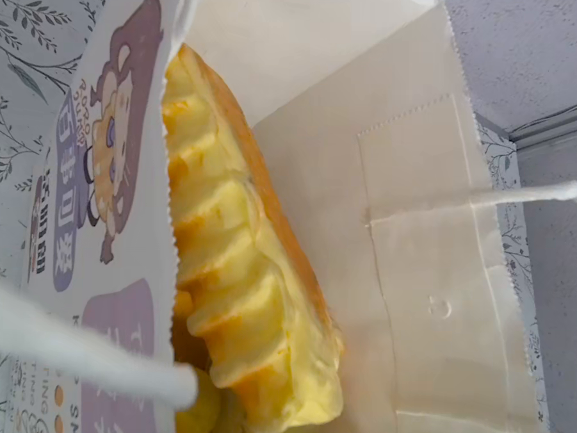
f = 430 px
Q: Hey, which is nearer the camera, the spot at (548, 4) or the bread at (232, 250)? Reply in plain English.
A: Depth-wise, of the spot at (548, 4) and the bread at (232, 250), the nearer is the bread at (232, 250).
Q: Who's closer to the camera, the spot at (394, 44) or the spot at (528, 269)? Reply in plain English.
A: Checking the spot at (394, 44) against the spot at (528, 269), the one with less depth is the spot at (394, 44).
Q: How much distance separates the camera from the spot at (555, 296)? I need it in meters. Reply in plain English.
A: The depth of the spot at (555, 296) is 0.848 m.
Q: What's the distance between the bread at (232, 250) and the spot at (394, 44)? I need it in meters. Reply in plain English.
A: The direct distance between the bread at (232, 250) and the spot at (394, 44) works out to 0.110 m.
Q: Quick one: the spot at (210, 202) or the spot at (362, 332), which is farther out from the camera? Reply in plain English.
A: Looking at the spot at (362, 332) and the spot at (210, 202), the one further back is the spot at (362, 332).
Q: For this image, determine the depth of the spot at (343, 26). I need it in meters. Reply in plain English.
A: The depth of the spot at (343, 26) is 0.184 m.
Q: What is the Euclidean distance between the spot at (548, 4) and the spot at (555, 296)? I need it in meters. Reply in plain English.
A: From the spot at (548, 4) to the spot at (555, 296) it is 0.445 m.
